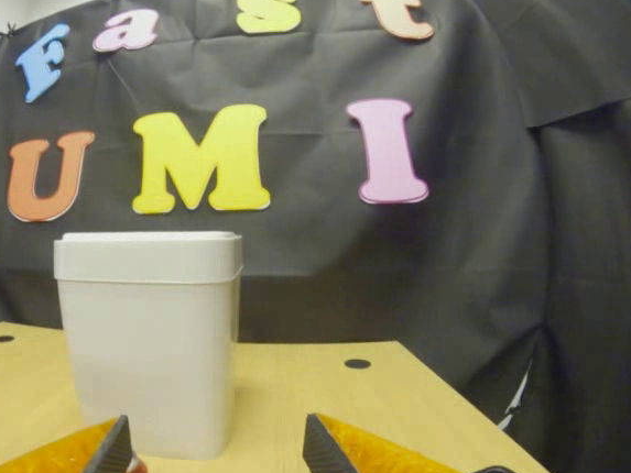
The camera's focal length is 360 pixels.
Between pixel column 274, row 163 and pixel column 185, row 460, the one that lies farther from the camera is pixel column 274, row 163.
The distance between the lens and pixel column 368, row 217 is 79 centimetres.
The range from the camera to pixel column 112, row 53 is 81 centimetres.
